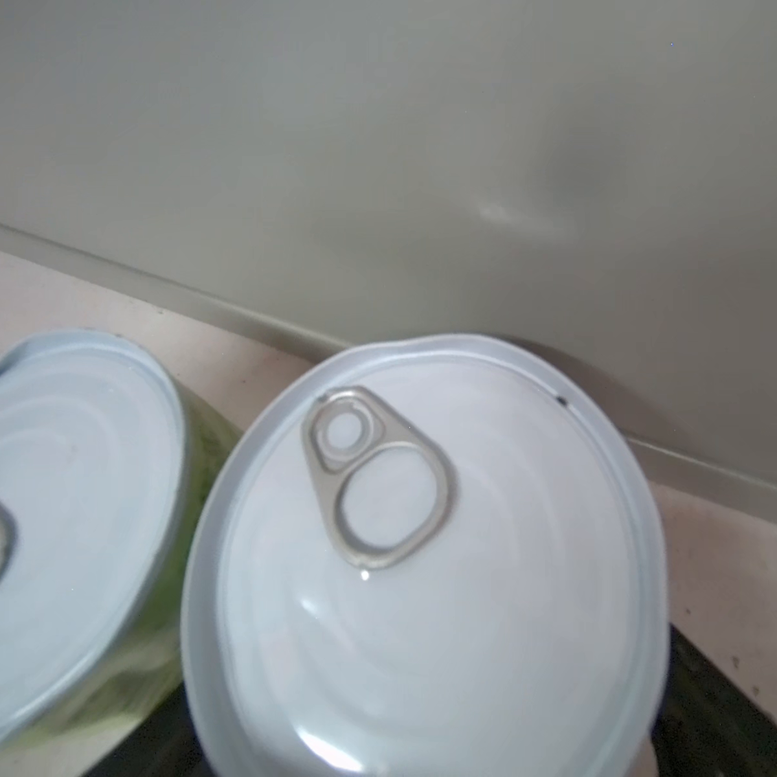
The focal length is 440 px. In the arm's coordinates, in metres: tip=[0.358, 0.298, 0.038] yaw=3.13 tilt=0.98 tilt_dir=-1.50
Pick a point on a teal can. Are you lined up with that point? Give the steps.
Teal can: at (419, 592)
Spot straight below the gripper: (439, 635)
Gap right in the image ≈ 0.002 m
Gap up in the image ≈ 0.005 m
Image right, in the arm's axes = (cos(yaw), sin(yaw)) = (cos(3.13), sin(3.13)) = (-1.000, 0.012)
Image up, in the arm's axes = (-sin(yaw), cos(yaw)) = (-0.012, -1.000)
Move = gap right * image right + gap up * image up = 0.002 * (-1.000, 0.012) + 0.005 * (-0.012, -1.000) = (-0.002, -0.005) m
Goal = tip + move = (0.358, 0.298) + (-0.002, -0.005) = (0.356, 0.293) m
Length of the move = sqrt((-0.002)^2 + (-0.005)^2) = 0.005 m
Lined up (within 0.02 m)? 0.005 < 0.02, so yes
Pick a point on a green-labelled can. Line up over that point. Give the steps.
Green-labelled can: at (17, 523)
Spot straight below the gripper: (439, 635)
Gap right in the image ≈ -0.074 m
Gap up in the image ≈ 0.017 m
Image right, in the arm's axes = (cos(yaw), sin(yaw)) = (cos(3.13), sin(3.13)) = (-1.000, 0.012)
Image up, in the arm's axes = (-sin(yaw), cos(yaw)) = (-0.012, -1.000)
Move = gap right * image right + gap up * image up = -0.074 * (-1.000, 0.012) + 0.017 * (-0.012, -1.000) = (0.074, -0.018) m
Goal = tip + move = (0.358, 0.298) + (0.074, -0.018) = (0.432, 0.280) m
Length of the move = sqrt(0.074^2 + (-0.018)^2) = 0.076 m
Lined up before moving (within 0.02 m)? 0.076 >= 0.02, so no
